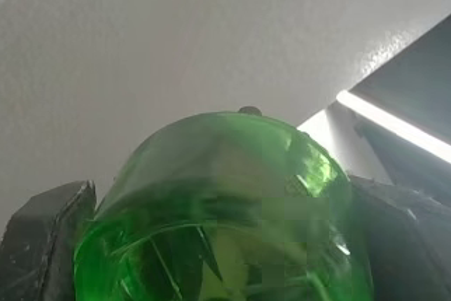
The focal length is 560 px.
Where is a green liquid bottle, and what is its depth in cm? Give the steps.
Location: (223, 284)
Edges: (74, 268), (366, 268)
Size in pixels = 366 - 74 = 292 px
Real size ≈ 3.9 cm
Depth = focal length × real size / size in pixels = 560 × 3.9 / 292 = 7.5 cm
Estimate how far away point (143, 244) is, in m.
0.073
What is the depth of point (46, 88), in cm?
68.3
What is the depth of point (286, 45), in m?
0.781
